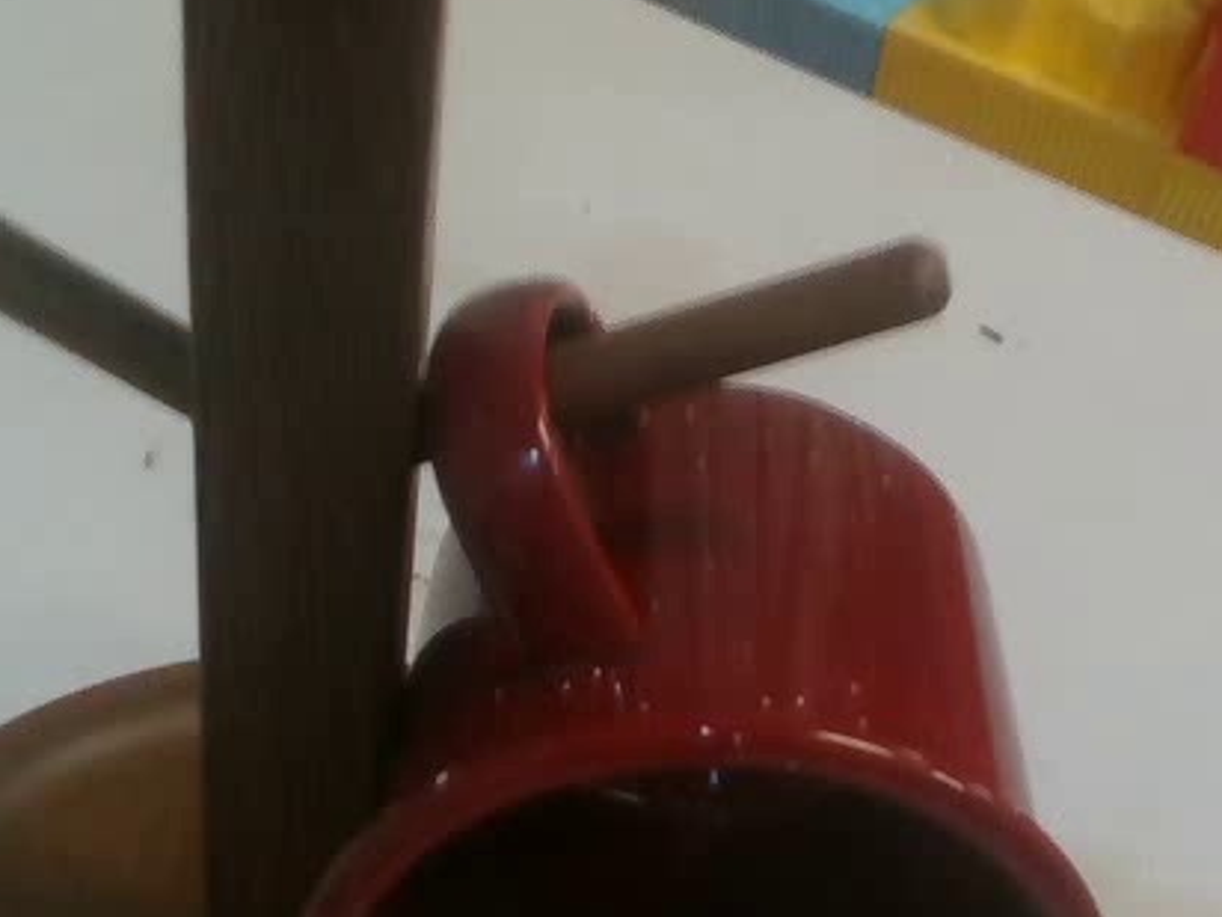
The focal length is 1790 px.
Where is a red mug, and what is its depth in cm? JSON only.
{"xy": [716, 722], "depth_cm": 19.9}
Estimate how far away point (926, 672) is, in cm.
21.9
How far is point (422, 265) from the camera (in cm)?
19.1
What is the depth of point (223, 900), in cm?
25.1
